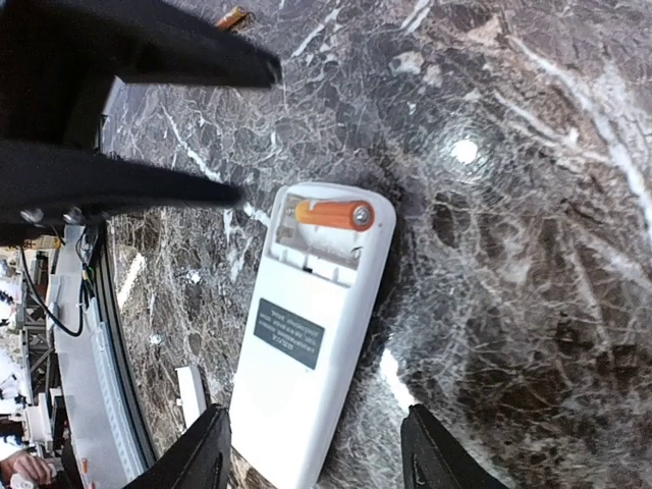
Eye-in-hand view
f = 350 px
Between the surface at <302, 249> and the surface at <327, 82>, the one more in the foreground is the surface at <302, 249>.
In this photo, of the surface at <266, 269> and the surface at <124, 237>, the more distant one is the surface at <124, 237>.
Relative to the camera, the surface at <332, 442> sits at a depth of 134 mm.
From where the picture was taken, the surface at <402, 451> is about 105 mm away.
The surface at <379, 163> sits 135 mm from the camera.
